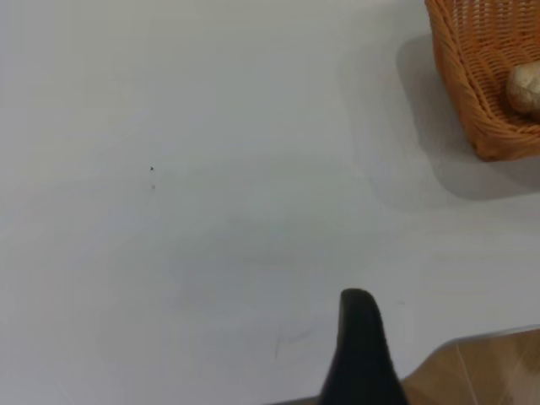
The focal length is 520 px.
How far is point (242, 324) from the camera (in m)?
0.427
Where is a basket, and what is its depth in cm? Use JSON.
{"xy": [484, 126], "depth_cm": 40.4}
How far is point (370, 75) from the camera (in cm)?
54.3
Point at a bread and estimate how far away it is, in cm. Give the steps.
Pixel: (525, 87)
Edges: (522, 65), (522, 114)
Size in pixels = 114 − 65 = 49 px
Actual size ≈ 4.4 cm
Distance = focal length × actual size ÷ size in pixels = 520 × 4.4 ÷ 49 = 46.7 cm
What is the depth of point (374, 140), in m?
0.505
